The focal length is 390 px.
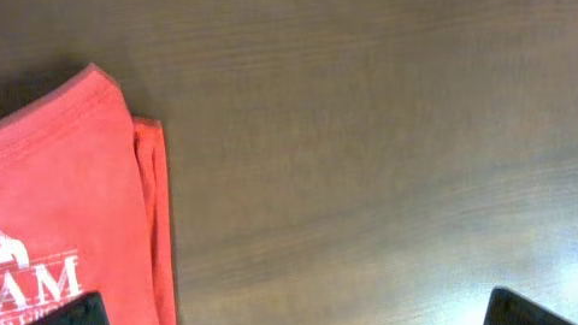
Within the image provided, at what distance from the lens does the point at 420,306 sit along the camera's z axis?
1.107 ft

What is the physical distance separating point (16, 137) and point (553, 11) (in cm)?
45.2

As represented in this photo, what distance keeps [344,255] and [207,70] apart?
19.4 cm

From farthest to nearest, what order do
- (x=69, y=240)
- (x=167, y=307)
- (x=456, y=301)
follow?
(x=456, y=301), (x=167, y=307), (x=69, y=240)

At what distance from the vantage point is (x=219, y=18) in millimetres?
328

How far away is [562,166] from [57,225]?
427mm

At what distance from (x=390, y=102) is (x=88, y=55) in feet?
0.827

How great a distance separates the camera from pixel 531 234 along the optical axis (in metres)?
0.347

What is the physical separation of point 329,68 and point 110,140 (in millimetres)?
183

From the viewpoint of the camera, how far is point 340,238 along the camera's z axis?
333 mm

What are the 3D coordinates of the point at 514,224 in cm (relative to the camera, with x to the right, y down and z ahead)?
(20.5, 5.6, 34.6)

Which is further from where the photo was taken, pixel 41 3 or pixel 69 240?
pixel 41 3

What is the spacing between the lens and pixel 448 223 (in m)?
0.341

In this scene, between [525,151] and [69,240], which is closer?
[69,240]

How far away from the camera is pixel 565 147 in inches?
13.85

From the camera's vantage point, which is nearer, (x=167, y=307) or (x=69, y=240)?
(x=69, y=240)

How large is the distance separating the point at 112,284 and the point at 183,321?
6.6 cm

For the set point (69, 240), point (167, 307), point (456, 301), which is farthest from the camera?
point (456, 301)

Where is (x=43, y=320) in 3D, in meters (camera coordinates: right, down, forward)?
(-0.048, 0.031, 0.076)

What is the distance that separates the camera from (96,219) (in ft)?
0.950

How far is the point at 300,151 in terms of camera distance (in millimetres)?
332

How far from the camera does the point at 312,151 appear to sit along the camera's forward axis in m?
0.333

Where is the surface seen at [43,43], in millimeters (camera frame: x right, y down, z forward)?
(-194, -94, 315)
